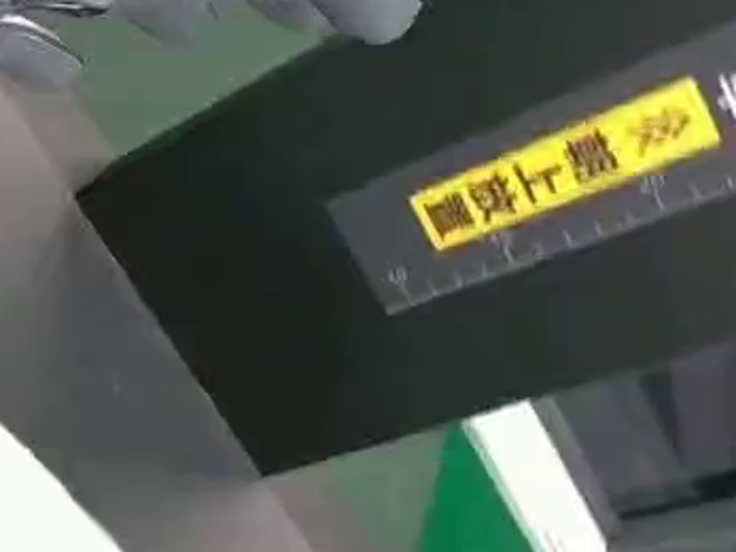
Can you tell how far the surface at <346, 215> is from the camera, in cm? 30.0 cm
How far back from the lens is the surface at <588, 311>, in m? 0.298 m
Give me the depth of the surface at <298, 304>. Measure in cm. 32.0 cm
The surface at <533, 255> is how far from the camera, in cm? 29.3 cm
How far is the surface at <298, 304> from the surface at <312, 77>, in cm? 8.1 cm
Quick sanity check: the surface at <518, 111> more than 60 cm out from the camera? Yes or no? no
